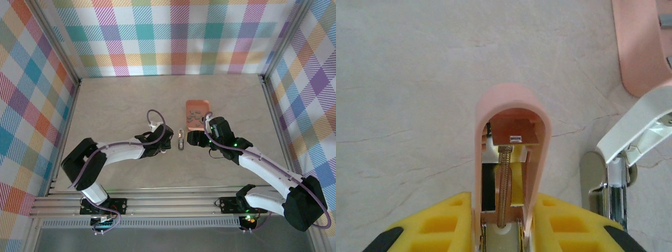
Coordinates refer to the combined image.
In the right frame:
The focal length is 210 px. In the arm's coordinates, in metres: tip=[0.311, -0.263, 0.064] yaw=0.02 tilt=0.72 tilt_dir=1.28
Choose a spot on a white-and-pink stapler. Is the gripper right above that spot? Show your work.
White-and-pink stapler: at (512, 120)
Going straight down, the gripper lands at: (502, 204)
Gap right in the image: about -0.007 m, after correcting for the viewing angle (in raw pixels, the point is right of the landing spot)
Gap up in the image: about 0.029 m
Image right, in the arm's axes = (cos(yaw), sin(yaw)) = (cos(0.02), sin(0.02)) = (1.000, 0.020)
Image up, in the arm's axes = (-sin(yaw), cos(yaw)) = (-0.020, 1.000)
Move = gap right * image right + gap up * image up = -0.007 * (1.000, 0.020) + 0.029 * (-0.020, 1.000) = (-0.008, 0.029) m
New position = tip + move = (0.311, -0.263) + (-0.008, 0.029) = (0.303, -0.234) m
Length of the move = sqrt((-0.008)^2 + 0.029^2) = 0.030 m
Lined up (within 0.02 m)? 0.030 >= 0.02, so no
